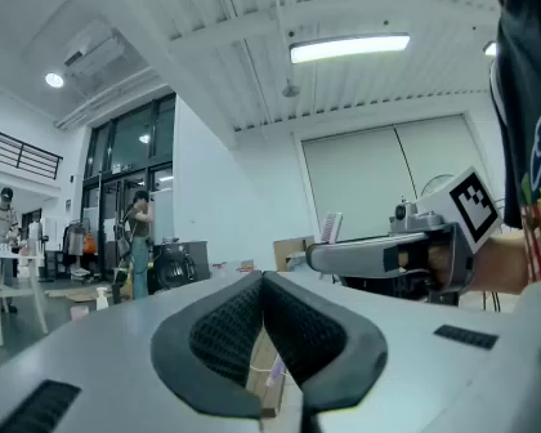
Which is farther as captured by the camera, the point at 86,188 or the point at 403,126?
the point at 86,188

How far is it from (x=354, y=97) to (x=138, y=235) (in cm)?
378.2

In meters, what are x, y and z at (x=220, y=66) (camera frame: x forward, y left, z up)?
(1.681, 0.534, 1.623)

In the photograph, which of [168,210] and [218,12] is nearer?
[218,12]

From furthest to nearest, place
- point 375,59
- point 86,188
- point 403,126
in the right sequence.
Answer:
point 86,188
point 403,126
point 375,59

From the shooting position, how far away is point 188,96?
1753 mm

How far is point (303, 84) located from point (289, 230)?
7.025 feet

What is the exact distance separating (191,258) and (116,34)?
515.1cm

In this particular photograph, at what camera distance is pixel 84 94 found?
11.756 ft

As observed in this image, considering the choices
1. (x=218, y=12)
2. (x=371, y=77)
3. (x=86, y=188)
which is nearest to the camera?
(x=218, y=12)

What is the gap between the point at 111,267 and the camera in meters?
3.79

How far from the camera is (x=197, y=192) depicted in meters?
3.31

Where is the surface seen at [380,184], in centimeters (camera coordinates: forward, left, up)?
(301.7, -184.9, 47.5)

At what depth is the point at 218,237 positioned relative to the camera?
3.22 metres

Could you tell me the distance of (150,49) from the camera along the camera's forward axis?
3.464ft

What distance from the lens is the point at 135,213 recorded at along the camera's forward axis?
7.287 feet

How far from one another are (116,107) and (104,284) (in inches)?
177.48

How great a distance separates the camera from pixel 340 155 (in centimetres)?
310.3

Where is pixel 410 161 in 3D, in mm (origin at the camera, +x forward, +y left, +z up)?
(2960, -2487, 871)

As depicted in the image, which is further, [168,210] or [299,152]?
[168,210]

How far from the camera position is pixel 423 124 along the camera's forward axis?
9.547 ft

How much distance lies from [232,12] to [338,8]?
919 millimetres

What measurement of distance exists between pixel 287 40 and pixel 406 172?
2841 millimetres
